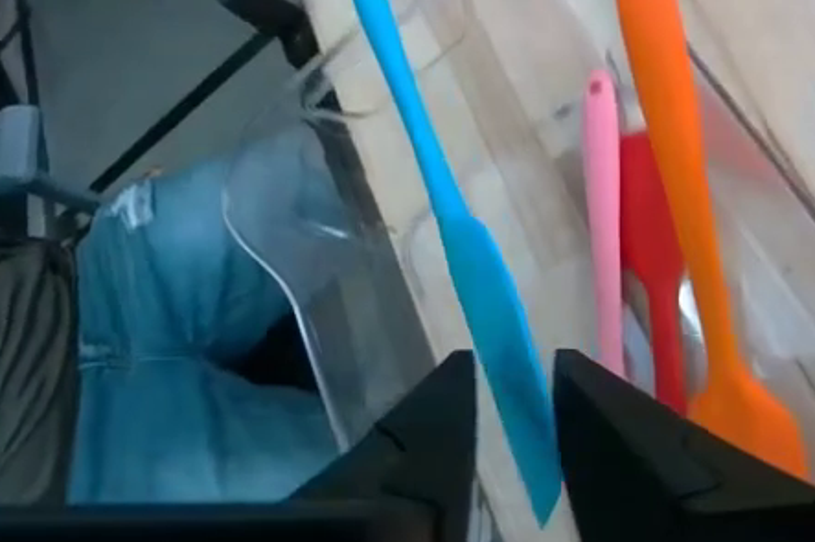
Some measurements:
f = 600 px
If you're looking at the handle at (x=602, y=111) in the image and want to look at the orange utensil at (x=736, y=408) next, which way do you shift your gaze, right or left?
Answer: right
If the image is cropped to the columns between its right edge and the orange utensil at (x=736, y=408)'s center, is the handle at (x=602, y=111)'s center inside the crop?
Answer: no
